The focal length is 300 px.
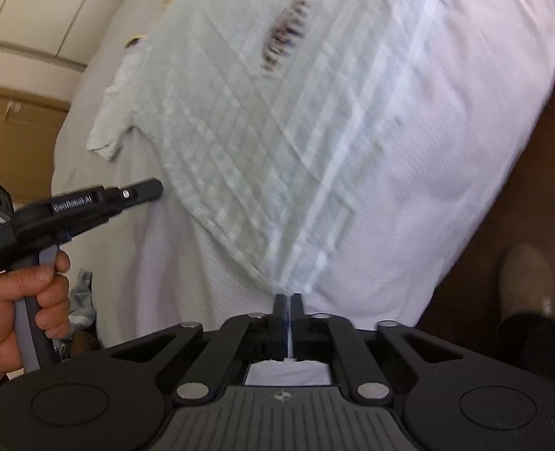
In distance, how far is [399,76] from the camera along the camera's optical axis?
0.157 meters

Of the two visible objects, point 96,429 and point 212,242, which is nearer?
point 96,429

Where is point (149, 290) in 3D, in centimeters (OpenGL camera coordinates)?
(-13.4, -6.7, -29.2)

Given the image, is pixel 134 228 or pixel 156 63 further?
pixel 156 63

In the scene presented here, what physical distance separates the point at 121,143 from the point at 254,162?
364 millimetres

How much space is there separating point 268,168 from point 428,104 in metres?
0.114

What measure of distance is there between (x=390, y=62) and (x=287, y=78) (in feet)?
0.254

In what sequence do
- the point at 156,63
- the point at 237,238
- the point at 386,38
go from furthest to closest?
1. the point at 156,63
2. the point at 237,238
3. the point at 386,38

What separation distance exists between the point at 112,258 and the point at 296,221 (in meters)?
0.319

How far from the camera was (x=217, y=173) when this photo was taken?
241 mm

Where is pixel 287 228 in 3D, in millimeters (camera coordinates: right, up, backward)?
(6, -2, -193)

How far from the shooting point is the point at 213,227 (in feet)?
0.785

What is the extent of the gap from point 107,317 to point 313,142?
1.212 feet

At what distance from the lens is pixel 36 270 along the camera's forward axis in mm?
190

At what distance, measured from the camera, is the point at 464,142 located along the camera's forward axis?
168 millimetres

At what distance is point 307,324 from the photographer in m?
0.102

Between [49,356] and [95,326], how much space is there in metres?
0.226

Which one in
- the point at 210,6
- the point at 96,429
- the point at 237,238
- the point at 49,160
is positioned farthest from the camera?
the point at 49,160

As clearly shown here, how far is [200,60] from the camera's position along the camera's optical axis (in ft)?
0.989

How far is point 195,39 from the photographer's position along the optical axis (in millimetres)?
330

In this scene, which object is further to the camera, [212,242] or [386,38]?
[212,242]

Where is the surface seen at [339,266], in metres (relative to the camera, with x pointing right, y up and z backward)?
(0.038, -0.026, -0.185)

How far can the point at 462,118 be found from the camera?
6.31 inches
